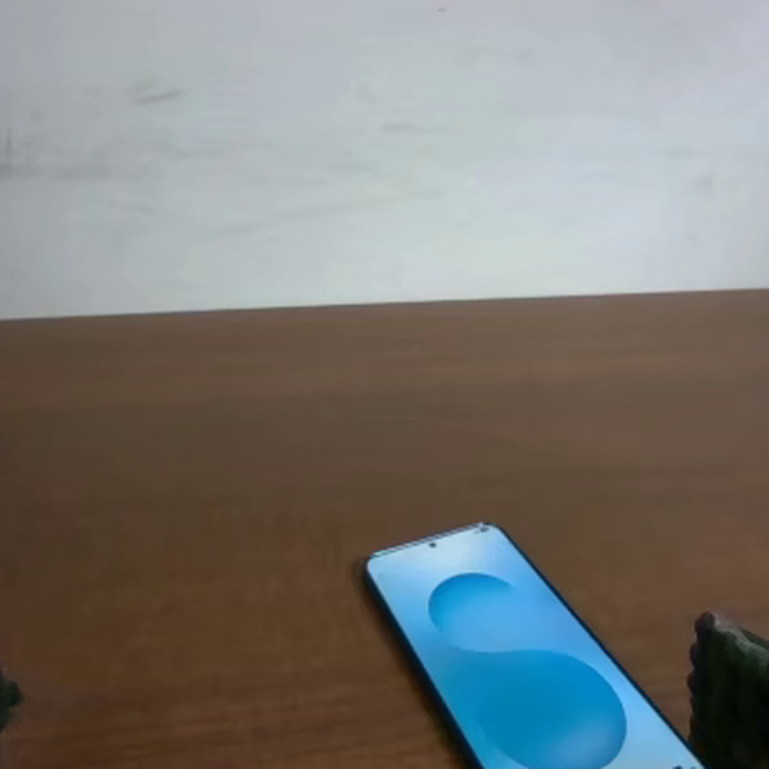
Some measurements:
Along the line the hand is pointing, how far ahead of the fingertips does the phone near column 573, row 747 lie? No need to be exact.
5 inches.

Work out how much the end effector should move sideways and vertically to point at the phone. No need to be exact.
Right: 3 inches, down: 6 inches.

